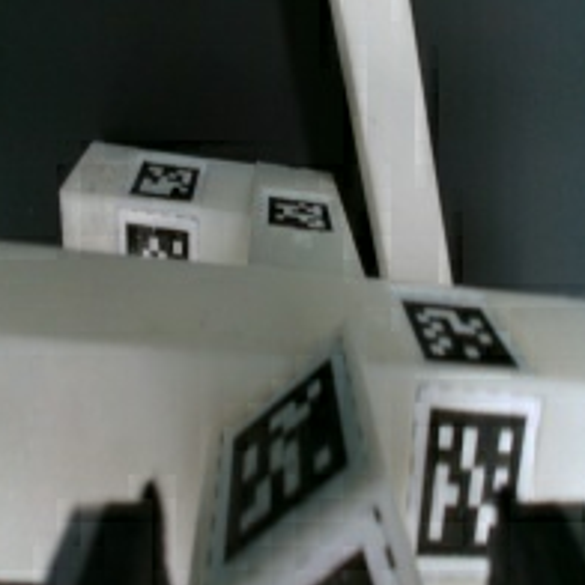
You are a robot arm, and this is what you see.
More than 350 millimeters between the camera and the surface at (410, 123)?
no
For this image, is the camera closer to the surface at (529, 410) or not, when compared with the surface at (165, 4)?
yes
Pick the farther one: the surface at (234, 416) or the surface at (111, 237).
the surface at (111, 237)
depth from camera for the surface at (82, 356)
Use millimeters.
roughly 88 millimeters
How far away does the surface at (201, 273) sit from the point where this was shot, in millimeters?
roughly 109 millimeters
